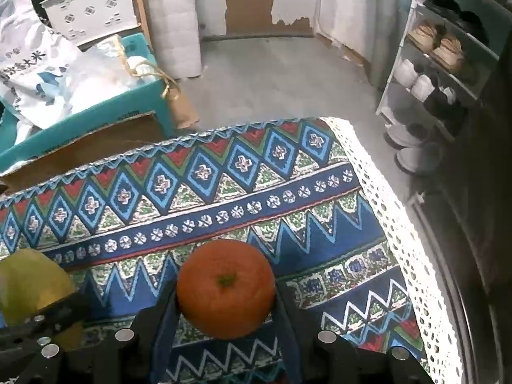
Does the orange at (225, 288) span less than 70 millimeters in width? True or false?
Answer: true
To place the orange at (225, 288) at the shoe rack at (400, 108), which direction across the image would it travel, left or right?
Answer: right
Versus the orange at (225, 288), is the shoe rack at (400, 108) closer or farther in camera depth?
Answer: farther
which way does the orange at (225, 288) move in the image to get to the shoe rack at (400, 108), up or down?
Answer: up
